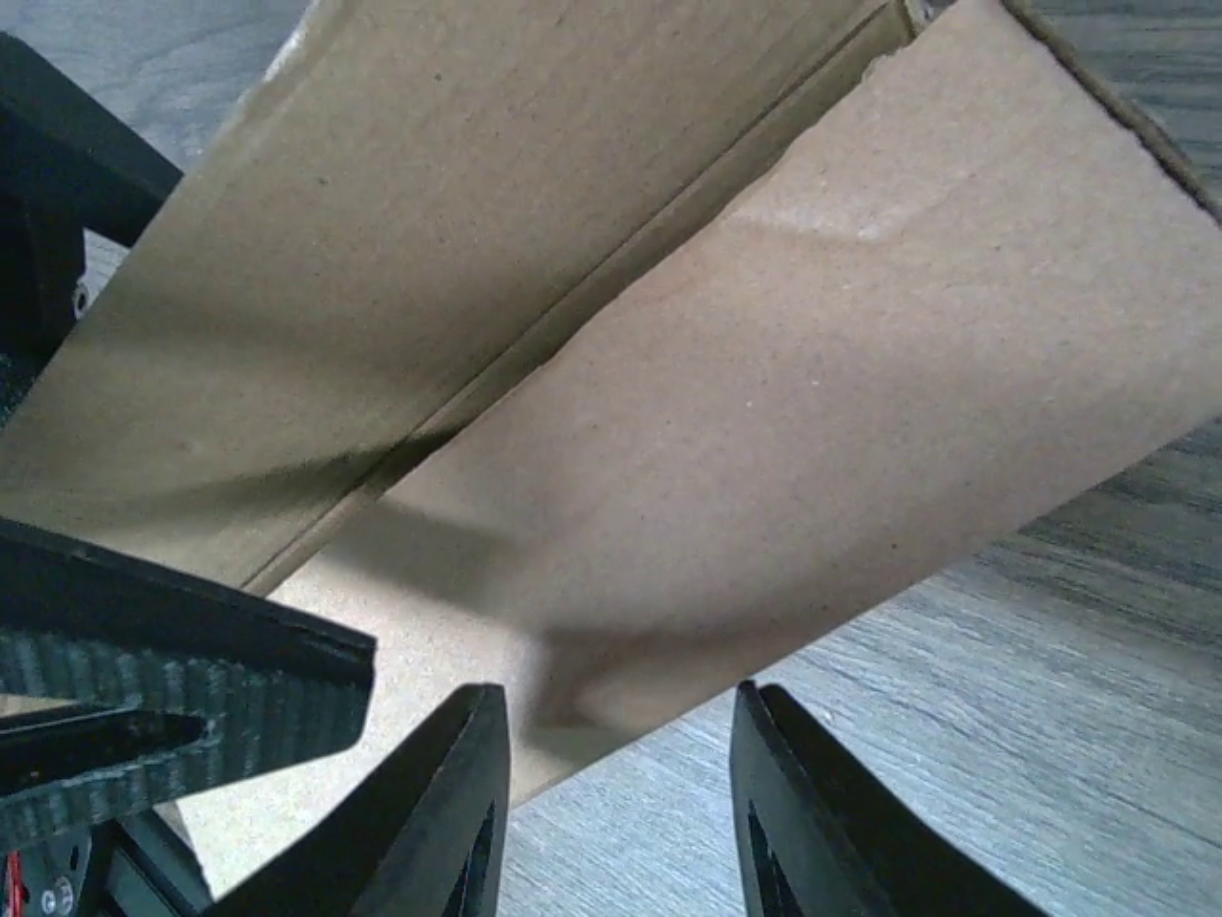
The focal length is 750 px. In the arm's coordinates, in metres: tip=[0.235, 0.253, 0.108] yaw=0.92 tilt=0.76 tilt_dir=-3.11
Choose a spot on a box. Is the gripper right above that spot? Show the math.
Box: pixel (881, 352)
Going straight down, the gripper lands at: (624, 725)
Offset right in the picture ≈ 0.035 m
Offset up in the picture ≈ 0.043 m
Picture right, in the arm's axes = (cos(yaw), sin(yaw)) = (cos(0.92), sin(0.92)) = (0.606, 0.796)
Picture up, in the arm's axes = (-sin(yaw), cos(yaw)) = (-0.796, 0.606)
Move = offset right × picture right + offset up × picture up = 0.035 × (0.606, 0.796) + 0.043 × (-0.796, 0.606) = (-0.013, 0.054) m
New position = tip + move = (0.235, 0.253) + (-0.013, 0.054) = (0.222, 0.307) m
Distance to move = √((-0.013)² + 0.054²) = 0.056 m
Lined up (within 0.02 m)? 0.056 ≥ 0.02, so no
